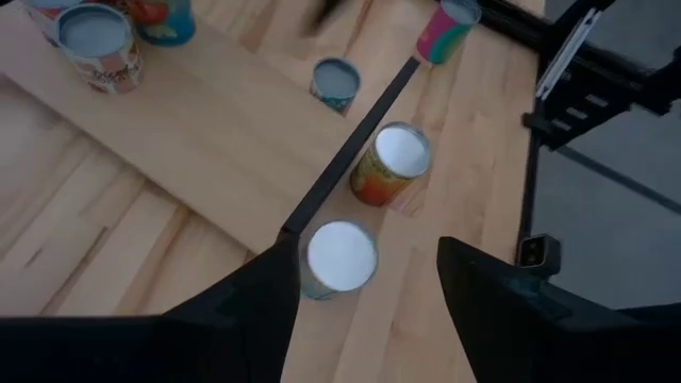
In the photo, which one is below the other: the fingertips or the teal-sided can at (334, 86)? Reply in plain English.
In the photo, the fingertips are below the teal-sided can at (334, 86).
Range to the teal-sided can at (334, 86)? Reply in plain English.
The z-distance from the camera to the teal-sided can at (334, 86) is 44.1 cm.
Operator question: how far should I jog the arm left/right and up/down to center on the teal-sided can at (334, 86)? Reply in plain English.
Lining the jaws up with the teal-sided can at (334, 86) requires a translation of 2.2 cm to the left and 3.5 cm up.
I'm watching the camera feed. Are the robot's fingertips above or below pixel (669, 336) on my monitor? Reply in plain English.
The robot's fingertips appear above pixel (669, 336) in the shot.
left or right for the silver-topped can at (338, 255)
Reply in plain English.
Measured against the claw, the silver-topped can at (338, 255) lies left.
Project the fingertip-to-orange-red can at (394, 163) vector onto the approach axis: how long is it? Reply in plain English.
Depth-wise, along the approach, the orange-red can at (394, 163) lies in front of the fingers by 26.2 cm.
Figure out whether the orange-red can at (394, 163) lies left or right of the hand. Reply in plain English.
Horizontally, the orange-red can at (394, 163) is offset from the gripper to the right.
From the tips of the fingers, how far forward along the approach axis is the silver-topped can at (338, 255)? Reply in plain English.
The approach-axis offset between the TCP and the silver-topped can at (338, 255) is 18.3 cm.
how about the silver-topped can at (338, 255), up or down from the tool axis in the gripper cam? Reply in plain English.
In the wrist camera frame, the gripper points at the silver-topped can at (338, 255) by going down.
